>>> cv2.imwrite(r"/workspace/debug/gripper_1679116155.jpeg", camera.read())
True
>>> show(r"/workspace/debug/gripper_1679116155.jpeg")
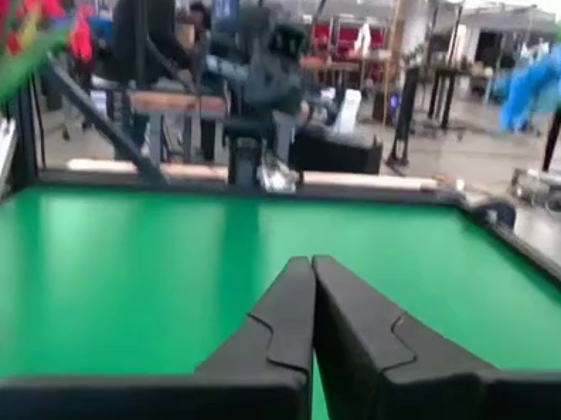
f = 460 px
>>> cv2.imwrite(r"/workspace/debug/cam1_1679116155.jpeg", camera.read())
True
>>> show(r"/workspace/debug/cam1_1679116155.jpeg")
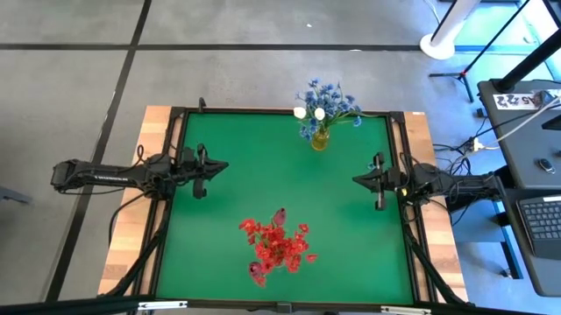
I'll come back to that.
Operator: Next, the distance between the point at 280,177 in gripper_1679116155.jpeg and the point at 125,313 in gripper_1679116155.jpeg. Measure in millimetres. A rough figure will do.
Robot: 449
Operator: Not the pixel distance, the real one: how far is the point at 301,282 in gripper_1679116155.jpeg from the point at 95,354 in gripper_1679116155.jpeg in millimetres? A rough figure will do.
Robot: 343
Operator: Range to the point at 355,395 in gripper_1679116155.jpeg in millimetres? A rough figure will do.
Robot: 75
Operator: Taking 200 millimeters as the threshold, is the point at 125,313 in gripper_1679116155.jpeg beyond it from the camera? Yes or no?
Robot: yes
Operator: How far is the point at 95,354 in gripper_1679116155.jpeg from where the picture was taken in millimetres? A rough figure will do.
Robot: 377
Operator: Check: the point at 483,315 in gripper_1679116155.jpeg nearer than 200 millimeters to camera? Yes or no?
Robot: no
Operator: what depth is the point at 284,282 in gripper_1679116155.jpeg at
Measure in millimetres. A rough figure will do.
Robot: 93
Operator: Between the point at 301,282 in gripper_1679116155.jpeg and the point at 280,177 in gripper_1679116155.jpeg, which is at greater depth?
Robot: point at 280,177 in gripper_1679116155.jpeg
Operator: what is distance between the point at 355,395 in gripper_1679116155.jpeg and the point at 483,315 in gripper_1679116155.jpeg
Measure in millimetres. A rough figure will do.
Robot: 465
